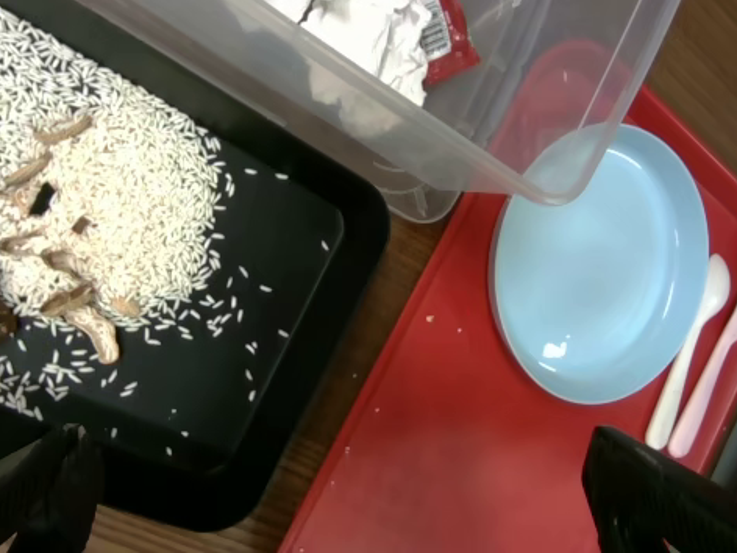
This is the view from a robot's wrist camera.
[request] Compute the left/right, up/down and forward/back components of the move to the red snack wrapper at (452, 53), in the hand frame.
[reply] Right by 2.4 inches / up by 2.3 inches / forward by 9.5 inches.
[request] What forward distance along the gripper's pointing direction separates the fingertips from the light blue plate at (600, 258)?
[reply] 9.9 inches.
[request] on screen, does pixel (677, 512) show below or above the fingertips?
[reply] Below.
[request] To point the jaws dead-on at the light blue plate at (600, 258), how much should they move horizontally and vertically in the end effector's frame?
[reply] Right by 7.0 inches / down by 2.9 inches.
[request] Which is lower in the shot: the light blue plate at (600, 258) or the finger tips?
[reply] The finger tips.
